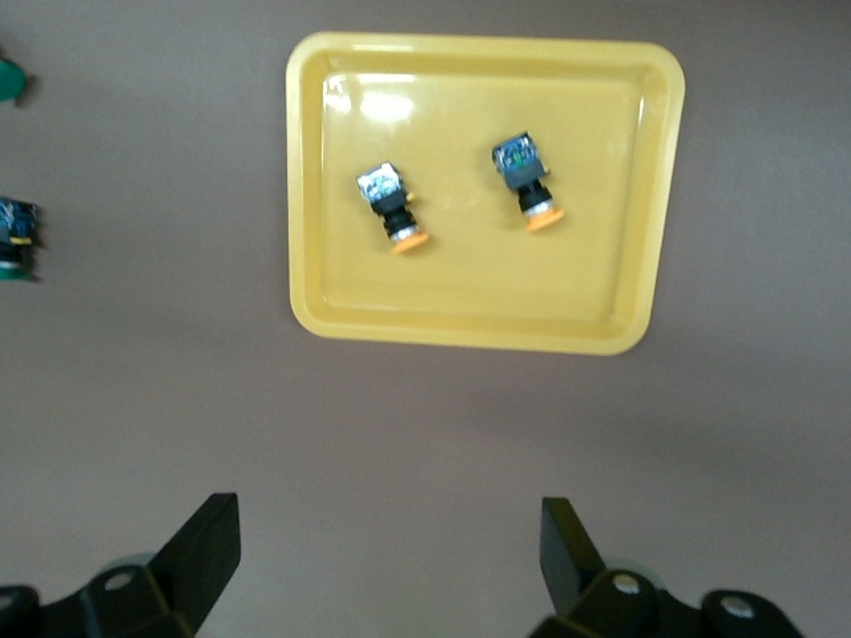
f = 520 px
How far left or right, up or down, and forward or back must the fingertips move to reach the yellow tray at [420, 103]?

0.007 meters right, then 0.221 meters up, then 0.328 meters forward

